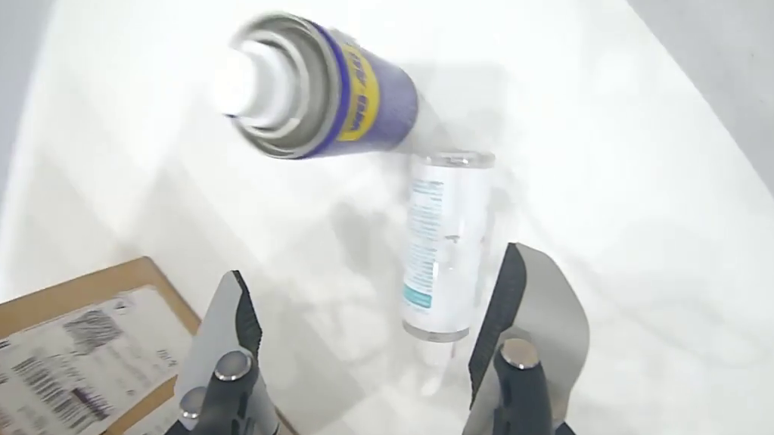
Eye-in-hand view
**What's the end-to-end length of the white bottle near column 448, row 210? No need to be exact.**
4 in.

**Need the farther of the blue spray can and the box from the camera.**
The box.

**Quick check: the white bottle near column 448, row 210 wider than 0.7 in?**
Yes.

